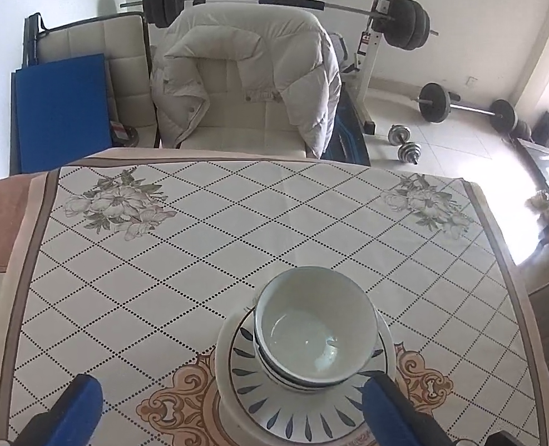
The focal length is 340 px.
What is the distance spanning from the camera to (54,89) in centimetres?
80.4

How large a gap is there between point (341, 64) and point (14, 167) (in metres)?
1.929

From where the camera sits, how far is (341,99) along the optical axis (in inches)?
69.49

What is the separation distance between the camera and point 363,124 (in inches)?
76.64

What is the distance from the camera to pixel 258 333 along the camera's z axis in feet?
0.908

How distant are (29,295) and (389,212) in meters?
0.575

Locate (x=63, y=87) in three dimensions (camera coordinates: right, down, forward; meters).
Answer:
(-0.600, -0.434, 0.816)

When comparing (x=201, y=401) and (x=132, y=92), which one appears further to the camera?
(x=132, y=92)

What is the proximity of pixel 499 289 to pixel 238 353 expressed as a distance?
0.461 m

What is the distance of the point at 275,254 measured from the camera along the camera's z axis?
18.58 inches

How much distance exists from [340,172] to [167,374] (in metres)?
0.431

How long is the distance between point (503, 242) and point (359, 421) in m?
0.477

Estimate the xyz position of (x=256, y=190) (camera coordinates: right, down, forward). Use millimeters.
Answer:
(-29, -52, 542)

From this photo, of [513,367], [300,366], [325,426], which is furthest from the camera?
[513,367]

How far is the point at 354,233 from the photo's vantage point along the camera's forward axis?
515mm

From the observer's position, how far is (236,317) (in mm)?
361

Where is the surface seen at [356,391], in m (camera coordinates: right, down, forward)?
(0.098, 0.184, 0.340)

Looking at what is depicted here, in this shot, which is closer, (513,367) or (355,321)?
(355,321)

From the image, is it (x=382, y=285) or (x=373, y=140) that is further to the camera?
(x=373, y=140)

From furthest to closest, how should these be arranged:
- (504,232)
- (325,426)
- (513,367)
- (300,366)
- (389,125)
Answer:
(389,125) > (504,232) > (513,367) > (325,426) > (300,366)

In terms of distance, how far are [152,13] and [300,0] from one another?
0.732 meters

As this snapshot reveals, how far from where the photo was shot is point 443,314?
450 millimetres

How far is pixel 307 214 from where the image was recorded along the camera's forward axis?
52.5 centimetres
